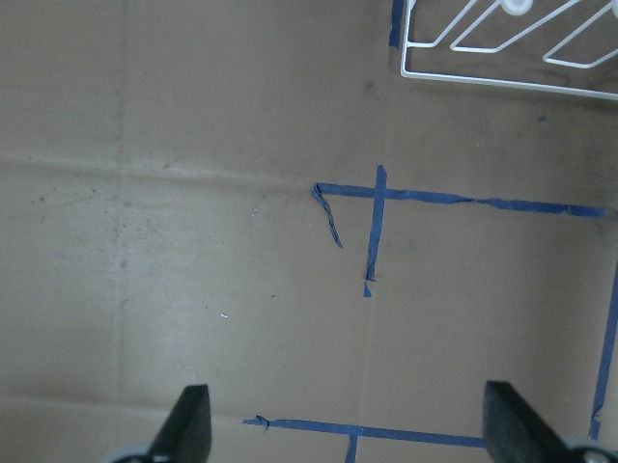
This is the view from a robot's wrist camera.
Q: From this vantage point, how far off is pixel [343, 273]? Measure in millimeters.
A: About 440 millimeters.
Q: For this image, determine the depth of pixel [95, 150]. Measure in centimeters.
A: About 43.4 centimeters.
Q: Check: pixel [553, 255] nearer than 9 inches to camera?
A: No.
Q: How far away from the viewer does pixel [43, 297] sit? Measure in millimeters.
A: About 452 millimeters.
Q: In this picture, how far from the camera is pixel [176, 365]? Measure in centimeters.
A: About 45.6 centimeters.
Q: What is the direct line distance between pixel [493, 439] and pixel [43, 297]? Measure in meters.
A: About 0.453 meters.
